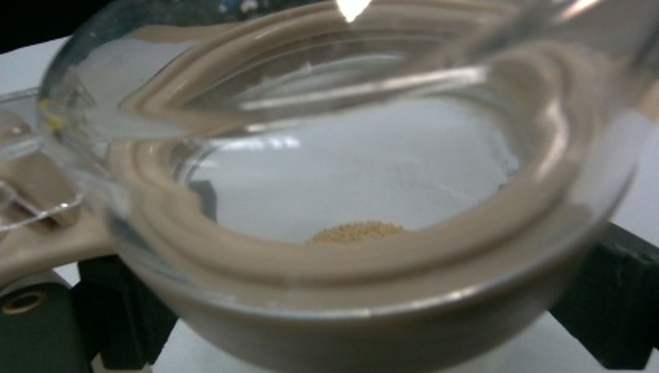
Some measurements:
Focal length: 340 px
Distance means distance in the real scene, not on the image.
> From the spot at pixel (550, 331), how far is the spot at pixel (566, 356)?
approximately 0.7 inches
> Estimate how far from the lens the spot at pixel (566, 356) is.
approximately 4.0 inches
> Depth reading at the spot at pixel (550, 331)?
approximately 3.7 inches
